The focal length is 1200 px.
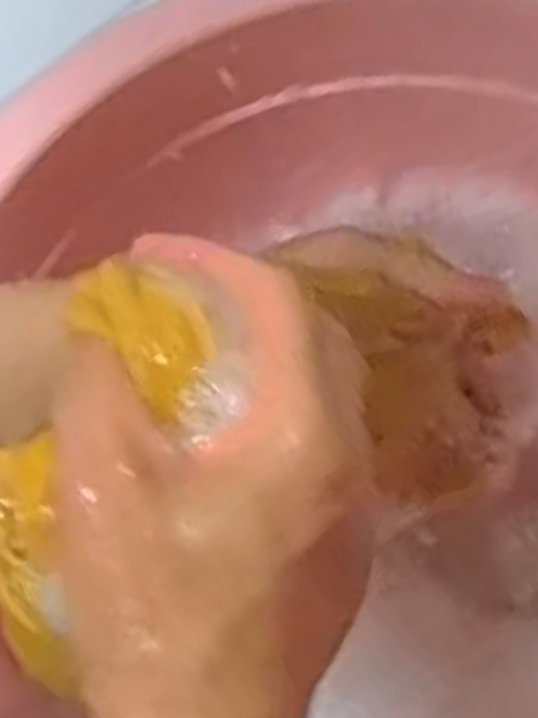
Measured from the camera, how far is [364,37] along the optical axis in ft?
1.513

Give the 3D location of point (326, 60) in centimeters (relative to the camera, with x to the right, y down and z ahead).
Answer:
(2.3, -11.9, 46.8)

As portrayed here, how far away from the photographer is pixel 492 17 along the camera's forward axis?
17.92 inches

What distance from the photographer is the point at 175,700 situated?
0.884 ft

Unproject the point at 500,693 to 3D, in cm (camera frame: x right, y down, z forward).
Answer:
(9.5, 13.6, 50.3)

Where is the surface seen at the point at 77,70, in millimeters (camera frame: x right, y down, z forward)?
(-69, -103, 422)

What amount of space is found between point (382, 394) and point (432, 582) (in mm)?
163

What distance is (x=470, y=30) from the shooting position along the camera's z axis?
1.516 ft

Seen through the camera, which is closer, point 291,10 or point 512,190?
point 291,10

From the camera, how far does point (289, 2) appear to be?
0.436 m

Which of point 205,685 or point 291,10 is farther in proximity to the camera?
point 291,10

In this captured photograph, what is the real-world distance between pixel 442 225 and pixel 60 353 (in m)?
0.291

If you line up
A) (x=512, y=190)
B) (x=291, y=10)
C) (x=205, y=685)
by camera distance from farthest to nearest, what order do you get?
(x=512, y=190) → (x=291, y=10) → (x=205, y=685)

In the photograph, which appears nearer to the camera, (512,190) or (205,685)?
(205,685)

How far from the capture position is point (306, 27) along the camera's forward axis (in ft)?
1.467

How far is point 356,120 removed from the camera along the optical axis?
0.506 meters

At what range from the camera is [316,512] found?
0.963 ft

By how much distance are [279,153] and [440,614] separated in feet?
0.689

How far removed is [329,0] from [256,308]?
0.175 m

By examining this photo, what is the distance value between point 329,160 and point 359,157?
0.013 m

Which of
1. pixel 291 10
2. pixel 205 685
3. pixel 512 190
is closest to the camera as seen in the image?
pixel 205 685

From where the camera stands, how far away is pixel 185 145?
0.478 meters

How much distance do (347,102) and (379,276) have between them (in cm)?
10.3
